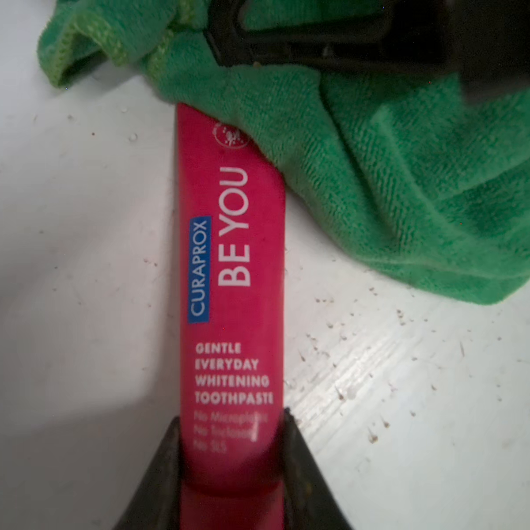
the green cloth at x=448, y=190 left-right relation to gripper: Right.
forward gripper travel left to the red plastic toothpaste tube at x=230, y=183: 3 cm.
Wrist image vertical direction from the tool axis for the green cloth: Up.
remaining stroke from the jaw tips to the green cloth: 2 cm.
the red plastic toothpaste tube vert. offset from the tool axis, wrist cam: Up: 7 cm.
